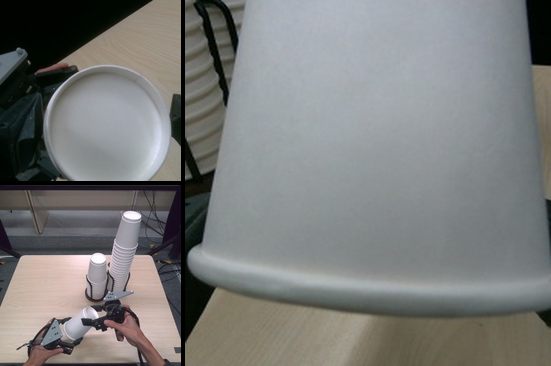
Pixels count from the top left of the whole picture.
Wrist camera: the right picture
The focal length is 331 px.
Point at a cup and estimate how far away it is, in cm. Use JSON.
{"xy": [377, 153], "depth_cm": 5.3}
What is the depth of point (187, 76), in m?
0.225
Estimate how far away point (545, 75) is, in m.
0.388
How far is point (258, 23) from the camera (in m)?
0.063
